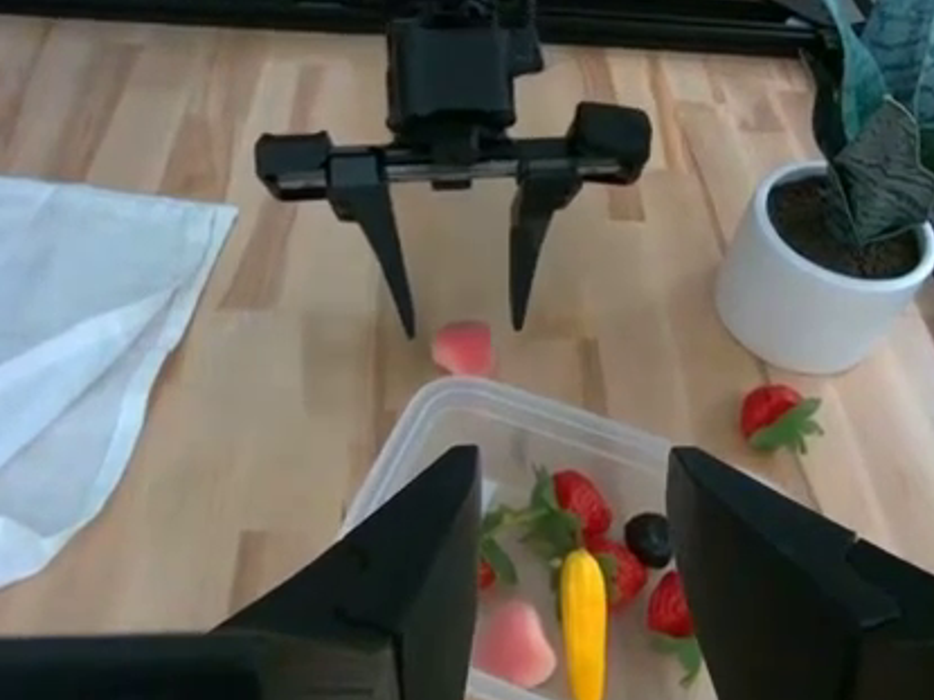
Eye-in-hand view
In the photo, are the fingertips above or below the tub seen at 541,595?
Above
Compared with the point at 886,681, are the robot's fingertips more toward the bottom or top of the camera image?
Top
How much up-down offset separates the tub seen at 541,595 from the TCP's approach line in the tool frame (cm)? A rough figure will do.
Down by 15cm
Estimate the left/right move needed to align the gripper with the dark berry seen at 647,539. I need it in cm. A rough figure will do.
Right by 4cm
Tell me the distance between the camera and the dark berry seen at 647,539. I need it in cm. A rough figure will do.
32cm
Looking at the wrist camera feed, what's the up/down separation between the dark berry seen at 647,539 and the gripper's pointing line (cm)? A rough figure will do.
Down by 13cm
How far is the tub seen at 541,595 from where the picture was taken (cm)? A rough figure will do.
32cm
